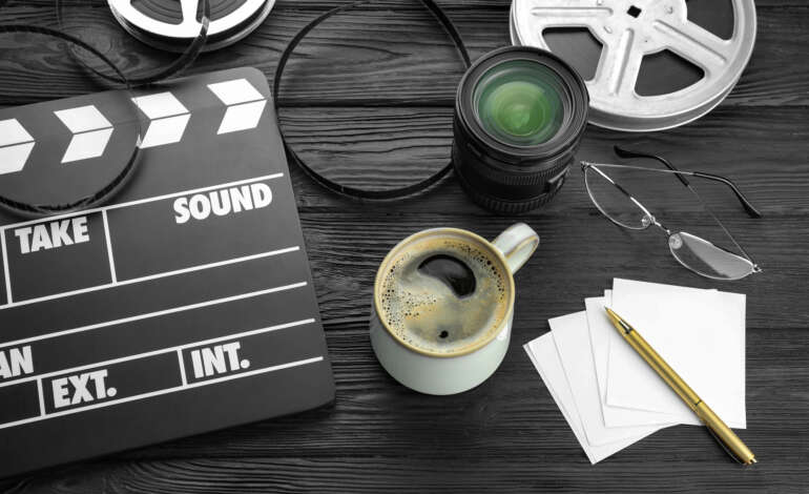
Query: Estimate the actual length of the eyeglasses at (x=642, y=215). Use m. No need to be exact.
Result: approximately 0.14 m
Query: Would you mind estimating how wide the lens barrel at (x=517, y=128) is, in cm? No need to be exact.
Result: approximately 8 cm
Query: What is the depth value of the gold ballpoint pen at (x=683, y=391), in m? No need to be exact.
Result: approximately 0.78 m
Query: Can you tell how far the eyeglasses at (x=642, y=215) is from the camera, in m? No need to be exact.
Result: approximately 0.83 m
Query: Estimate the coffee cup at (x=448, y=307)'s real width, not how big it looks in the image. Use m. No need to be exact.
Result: approximately 0.09 m
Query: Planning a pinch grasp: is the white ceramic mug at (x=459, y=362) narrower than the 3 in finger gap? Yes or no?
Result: no
